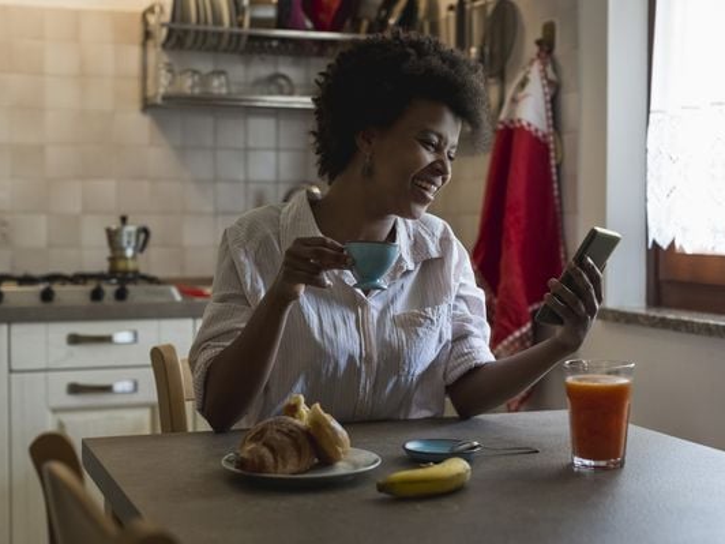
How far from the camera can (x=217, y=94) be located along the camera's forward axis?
3725 mm

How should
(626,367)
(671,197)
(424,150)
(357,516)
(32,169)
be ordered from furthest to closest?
(32,169)
(671,197)
(424,150)
(626,367)
(357,516)

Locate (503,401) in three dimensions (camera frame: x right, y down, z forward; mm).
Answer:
(229, 211, 1877)

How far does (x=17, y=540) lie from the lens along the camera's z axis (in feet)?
10.2

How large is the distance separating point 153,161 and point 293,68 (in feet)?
1.96

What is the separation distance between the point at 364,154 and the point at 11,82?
7.11 feet

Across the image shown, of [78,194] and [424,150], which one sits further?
[78,194]

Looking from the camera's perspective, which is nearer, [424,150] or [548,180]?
[424,150]

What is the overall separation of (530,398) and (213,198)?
136cm

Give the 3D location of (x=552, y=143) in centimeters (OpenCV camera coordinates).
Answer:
(51, -34, 311)

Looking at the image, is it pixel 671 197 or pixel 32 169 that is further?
pixel 32 169

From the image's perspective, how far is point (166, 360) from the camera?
1.87 m

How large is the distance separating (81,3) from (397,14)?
1043mm

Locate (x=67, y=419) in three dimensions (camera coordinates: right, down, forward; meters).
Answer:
(-0.81, 0.40, 3.15)

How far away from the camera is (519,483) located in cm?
139

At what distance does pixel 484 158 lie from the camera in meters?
3.59

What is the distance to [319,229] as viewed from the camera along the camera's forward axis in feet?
6.33

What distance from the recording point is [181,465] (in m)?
1.48

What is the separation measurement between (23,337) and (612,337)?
1.56m

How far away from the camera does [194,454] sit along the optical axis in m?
1.55

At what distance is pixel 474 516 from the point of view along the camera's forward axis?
4.06ft

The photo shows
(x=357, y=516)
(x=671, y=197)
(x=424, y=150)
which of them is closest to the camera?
(x=357, y=516)

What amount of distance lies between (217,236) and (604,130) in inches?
60.9
